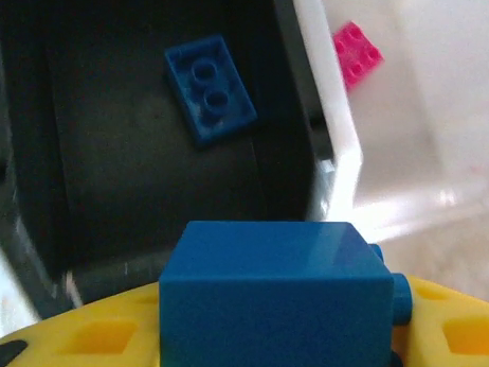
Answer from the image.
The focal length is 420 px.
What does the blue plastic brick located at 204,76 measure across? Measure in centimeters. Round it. approximately 3 cm
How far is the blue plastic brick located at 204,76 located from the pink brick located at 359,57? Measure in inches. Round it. approximately 4 in
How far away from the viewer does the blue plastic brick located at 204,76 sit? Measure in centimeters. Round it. approximately 22 cm
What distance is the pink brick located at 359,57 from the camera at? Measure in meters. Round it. approximately 0.24 m
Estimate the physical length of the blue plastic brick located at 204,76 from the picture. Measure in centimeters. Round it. approximately 5 cm
